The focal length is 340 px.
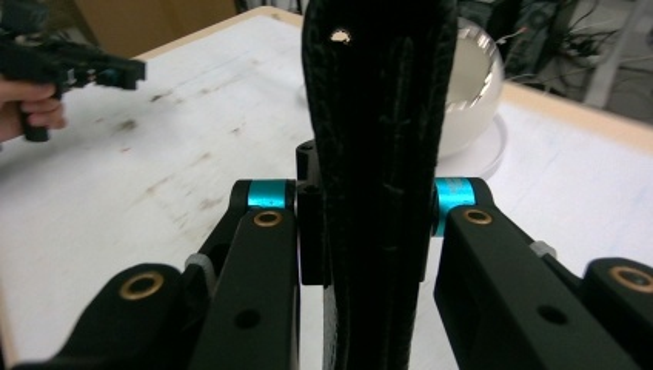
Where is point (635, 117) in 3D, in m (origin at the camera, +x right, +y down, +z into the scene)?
(1.201, -0.258, 1.293)

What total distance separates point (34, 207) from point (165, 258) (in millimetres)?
184

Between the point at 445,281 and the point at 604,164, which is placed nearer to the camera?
the point at 445,281

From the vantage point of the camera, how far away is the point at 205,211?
32.3cm

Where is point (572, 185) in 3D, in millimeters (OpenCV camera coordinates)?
(223, 1, 301)

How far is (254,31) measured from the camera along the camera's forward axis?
61.6 centimetres

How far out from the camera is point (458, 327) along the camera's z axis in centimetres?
7.3

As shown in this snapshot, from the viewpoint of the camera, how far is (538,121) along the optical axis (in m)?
0.366

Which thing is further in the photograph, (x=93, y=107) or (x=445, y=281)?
(x=93, y=107)

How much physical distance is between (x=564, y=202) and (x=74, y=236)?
0.451 metres

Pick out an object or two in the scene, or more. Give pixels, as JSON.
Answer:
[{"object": "case", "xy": [378, 154]}]

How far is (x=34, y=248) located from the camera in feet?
1.026

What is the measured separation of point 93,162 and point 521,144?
0.480 metres

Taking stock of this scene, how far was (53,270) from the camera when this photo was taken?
293 millimetres

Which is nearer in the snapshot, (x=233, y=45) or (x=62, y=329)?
(x=62, y=329)

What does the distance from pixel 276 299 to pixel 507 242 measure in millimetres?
47

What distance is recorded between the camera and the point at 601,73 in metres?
1.406

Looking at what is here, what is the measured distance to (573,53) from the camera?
163.0 cm
